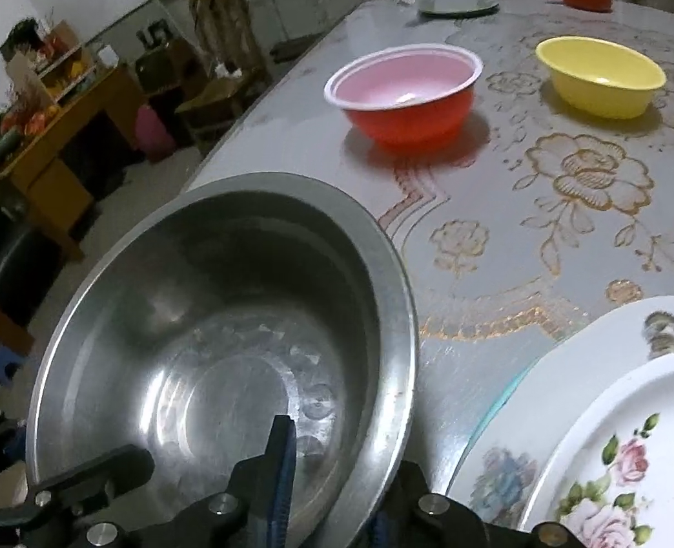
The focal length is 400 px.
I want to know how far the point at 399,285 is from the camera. 10.7 cm
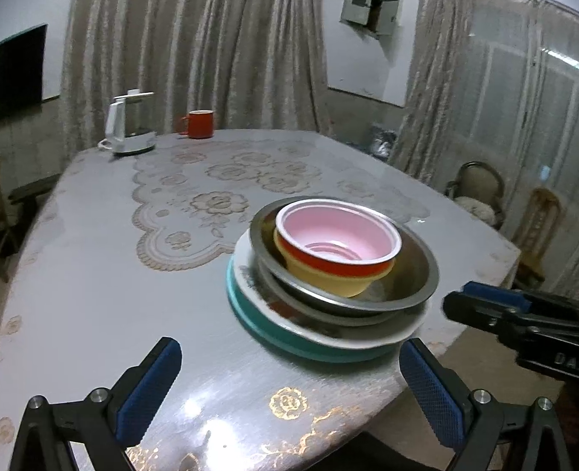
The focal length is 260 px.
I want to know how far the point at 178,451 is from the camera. 11.6 cm
